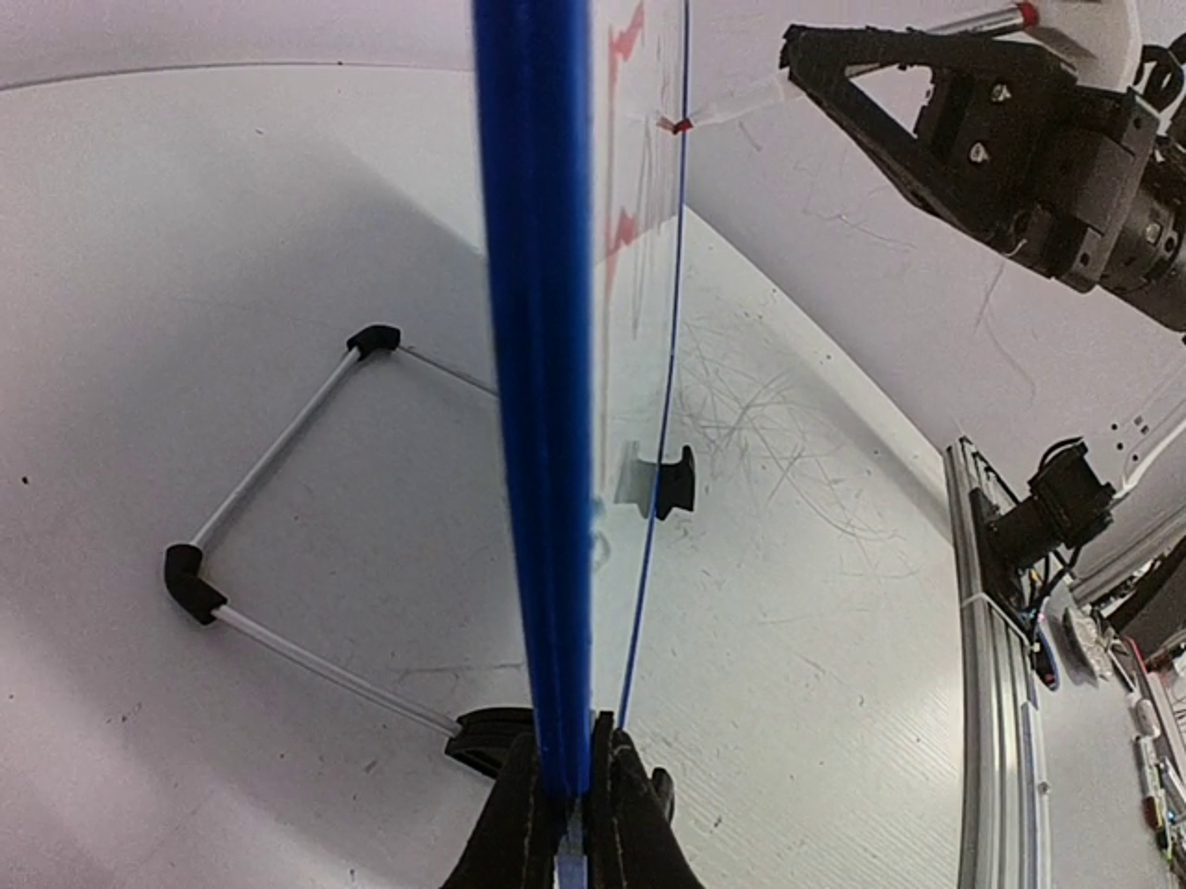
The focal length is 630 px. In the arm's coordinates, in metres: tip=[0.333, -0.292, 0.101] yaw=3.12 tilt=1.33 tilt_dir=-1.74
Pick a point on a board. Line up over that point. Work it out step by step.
Board: at (582, 82)
Where the gripper would land: (397, 838)
Error right in the picture ~ -0.049 m (measured parallel to the ground, though from here the point appears right of the landing spot)
Error up in the picture ~ 0.000 m
Picture right, in the arm's axes = (cos(yaw), sin(yaw)) = (cos(3.12), sin(3.12)) = (-1.000, 0.022)
Picture up, in the arm's axes = (-sin(yaw), cos(yaw)) = (-0.022, -1.000)
Move = error right * picture right + error up * picture up = -0.049 * (-1.000, 0.022) + 0.000 * (-0.022, -1.000) = (0.049, -0.001) m
Goal = tip + move = (0.333, -0.292) + (0.049, -0.001) = (0.382, -0.293) m
Length of the move = sqrt(0.049**2 + (-0.001)**2) = 0.049 m
Lined up before moving (within 0.02 m)? 0.049 >= 0.02, so no
